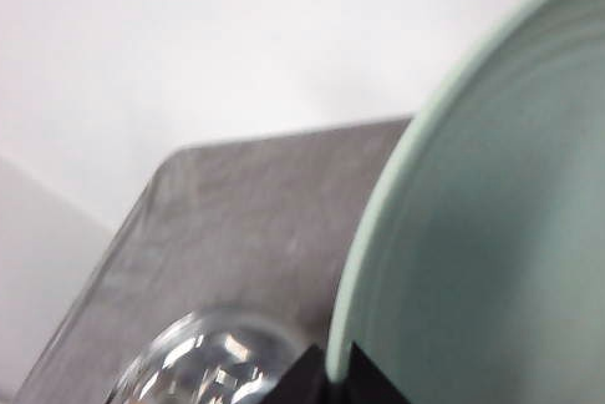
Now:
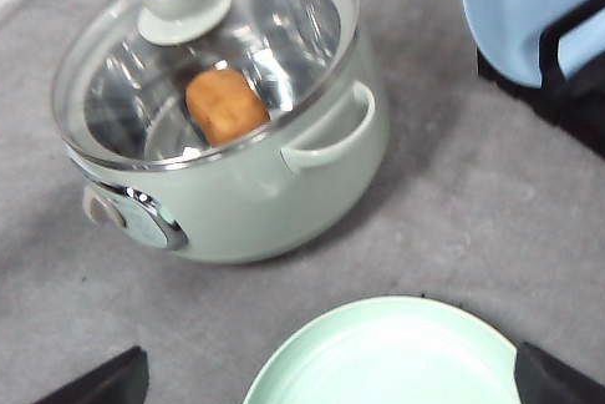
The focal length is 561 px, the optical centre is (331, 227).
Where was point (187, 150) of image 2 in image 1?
out of view
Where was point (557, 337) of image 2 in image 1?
out of view
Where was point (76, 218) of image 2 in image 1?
out of view
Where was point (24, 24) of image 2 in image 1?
[88, 324]
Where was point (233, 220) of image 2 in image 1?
out of view
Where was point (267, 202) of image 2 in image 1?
out of view
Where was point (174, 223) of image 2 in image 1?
out of view
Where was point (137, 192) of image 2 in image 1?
out of view
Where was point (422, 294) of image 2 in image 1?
out of view
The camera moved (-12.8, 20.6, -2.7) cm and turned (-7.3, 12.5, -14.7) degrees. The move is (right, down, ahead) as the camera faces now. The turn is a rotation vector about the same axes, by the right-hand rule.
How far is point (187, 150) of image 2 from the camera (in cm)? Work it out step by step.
In image 1: out of view, so can't triangulate
Estimated depth ≈ 50.9 cm
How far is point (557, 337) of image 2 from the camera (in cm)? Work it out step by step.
In image 1: out of view, so can't triangulate
Estimated depth ≈ 37.4 cm
